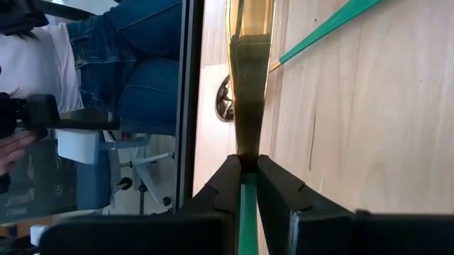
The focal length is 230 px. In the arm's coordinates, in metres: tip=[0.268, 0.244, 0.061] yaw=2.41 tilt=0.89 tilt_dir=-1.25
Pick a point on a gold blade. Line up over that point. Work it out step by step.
Gold blade: pixel (250, 106)
Where the gripper would land: (309, 157)
Gap right in the picture ≈ 0.013 m, after correcting for the viewing angle (in raw pixels, the point is left of the landing spot)
Gap up in the picture ≈ 0.025 m
Picture right, in the arm's axes = (cos(yaw), sin(yaw)) = (cos(2.41), sin(2.41)) = (-0.744, 0.668)
Picture up, in the arm's axes = (-sin(yaw), cos(yaw)) = (-0.668, -0.744)
Move = gap right × picture right + gap up × picture up = 0.013 × (-0.744, 0.668) + 0.025 × (-0.668, -0.744) = (-0.026, -0.010) m
Target = tip + move = (0.268, 0.244) + (-0.026, -0.010) = (0.242, 0.234) m
Length of the move = √((-0.026)² + (-0.010)²) = 0.028 m
Lined up before moving (within 0.02 m)? 0.028 ≥ 0.02, so no
